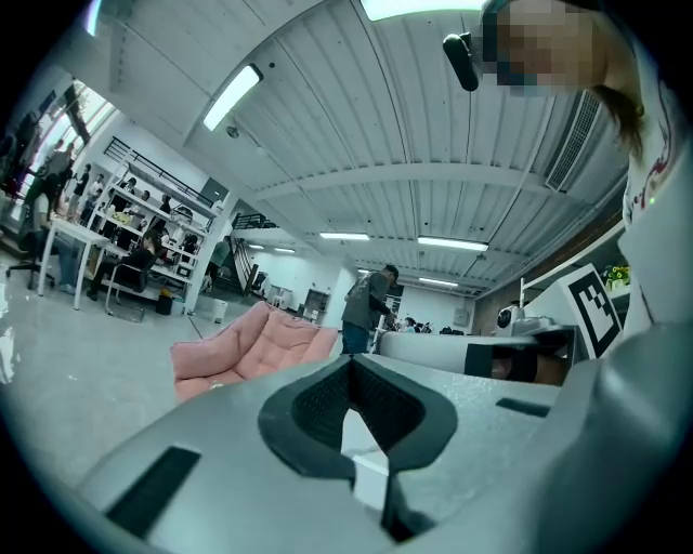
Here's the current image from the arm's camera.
[request] Locate a sofa with one point.
[reply] (255, 341)
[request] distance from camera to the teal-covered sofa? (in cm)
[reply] can't see any teal-covered sofa
[request] Depth of the surface at (378, 265) from the viewer? (in cm)
[reply] 544 cm
